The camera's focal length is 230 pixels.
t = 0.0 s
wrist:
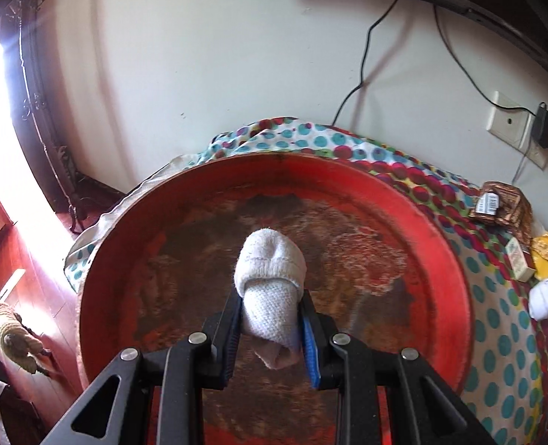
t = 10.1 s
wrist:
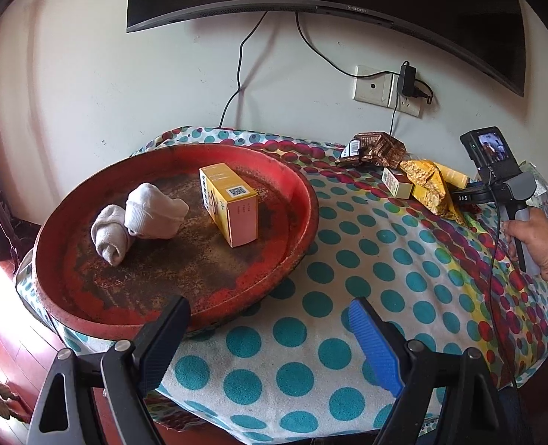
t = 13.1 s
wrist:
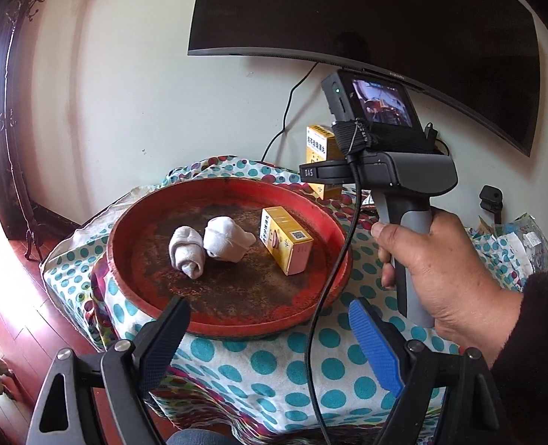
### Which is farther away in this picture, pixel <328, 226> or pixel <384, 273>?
Pixel <328, 226>.

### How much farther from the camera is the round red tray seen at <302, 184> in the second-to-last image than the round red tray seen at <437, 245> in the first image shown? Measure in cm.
7.6 cm.

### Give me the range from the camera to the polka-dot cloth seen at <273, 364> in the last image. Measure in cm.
18.4 cm.

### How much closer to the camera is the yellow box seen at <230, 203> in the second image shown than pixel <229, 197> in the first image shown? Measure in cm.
8.4 cm.

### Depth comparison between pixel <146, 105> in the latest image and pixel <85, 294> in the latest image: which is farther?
Pixel <146, 105> in the latest image.

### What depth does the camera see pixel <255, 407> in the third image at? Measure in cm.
19.9 cm.

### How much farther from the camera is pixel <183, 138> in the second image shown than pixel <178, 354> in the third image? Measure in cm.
28.1 cm.

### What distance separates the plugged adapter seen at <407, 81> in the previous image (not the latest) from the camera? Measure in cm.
35.5 cm.

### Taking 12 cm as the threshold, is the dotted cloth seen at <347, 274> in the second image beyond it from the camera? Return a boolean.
True

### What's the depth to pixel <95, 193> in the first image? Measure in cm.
130.1 cm.

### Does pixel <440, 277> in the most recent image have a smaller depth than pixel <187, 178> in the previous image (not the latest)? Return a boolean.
True

